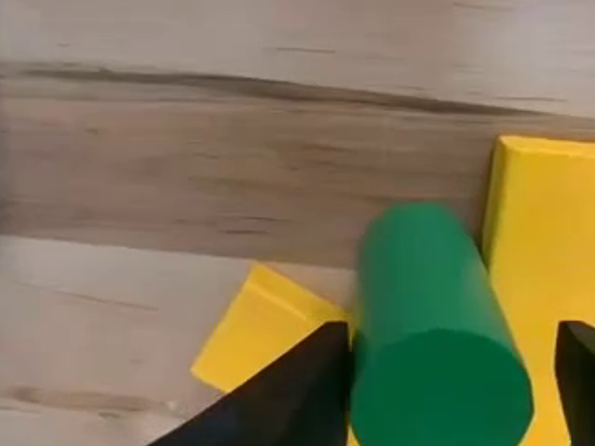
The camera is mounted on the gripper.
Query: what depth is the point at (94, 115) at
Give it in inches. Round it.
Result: I'd estimate 6 inches.
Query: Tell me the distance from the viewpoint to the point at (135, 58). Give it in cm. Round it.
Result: Depth: 14 centimeters.
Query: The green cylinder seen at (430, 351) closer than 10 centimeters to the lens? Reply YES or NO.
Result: YES
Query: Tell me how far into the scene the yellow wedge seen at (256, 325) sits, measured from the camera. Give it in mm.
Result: Depth: 144 millimeters.
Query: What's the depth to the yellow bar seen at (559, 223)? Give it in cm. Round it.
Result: Approximately 12 centimeters.
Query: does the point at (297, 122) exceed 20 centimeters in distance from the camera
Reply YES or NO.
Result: NO
